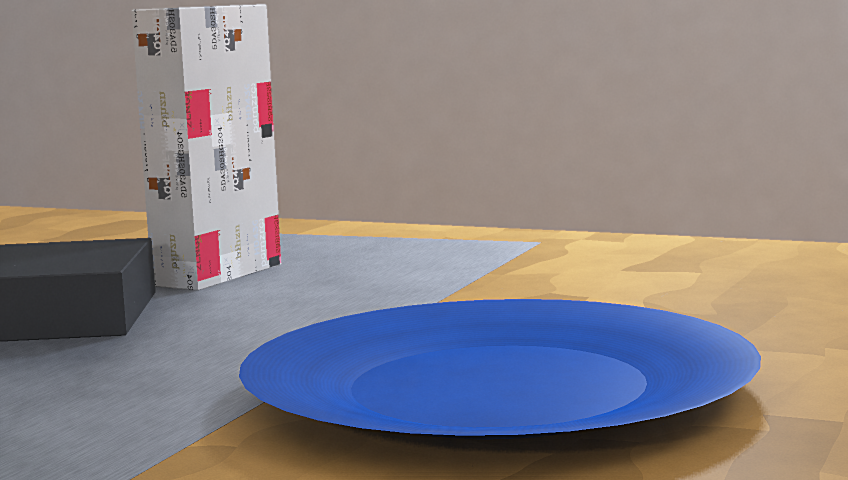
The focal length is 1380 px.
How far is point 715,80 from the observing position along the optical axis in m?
3.875

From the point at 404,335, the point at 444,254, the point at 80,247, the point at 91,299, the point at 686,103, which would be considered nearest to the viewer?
the point at 404,335

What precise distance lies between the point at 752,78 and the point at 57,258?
3.254 meters

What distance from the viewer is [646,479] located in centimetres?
51.7

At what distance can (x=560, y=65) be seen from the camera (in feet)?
13.261

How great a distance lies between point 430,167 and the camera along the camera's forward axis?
167.69 inches

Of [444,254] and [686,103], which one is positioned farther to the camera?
[686,103]

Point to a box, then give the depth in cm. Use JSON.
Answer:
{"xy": [207, 142], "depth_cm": 89.3}

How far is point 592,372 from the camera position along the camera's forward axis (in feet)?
2.133

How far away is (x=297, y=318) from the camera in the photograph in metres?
0.804

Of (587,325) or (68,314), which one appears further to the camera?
(68,314)

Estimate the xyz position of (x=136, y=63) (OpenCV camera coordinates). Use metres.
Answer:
(-0.185, -0.114, 0.886)

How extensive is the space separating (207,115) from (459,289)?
19.9 cm

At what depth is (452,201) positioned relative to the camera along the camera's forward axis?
4251mm

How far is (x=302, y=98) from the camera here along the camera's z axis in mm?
4390

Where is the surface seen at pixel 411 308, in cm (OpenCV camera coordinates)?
(-0.7, 3.7, 74.2)

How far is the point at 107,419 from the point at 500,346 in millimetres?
203

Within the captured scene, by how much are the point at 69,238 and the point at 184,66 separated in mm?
307
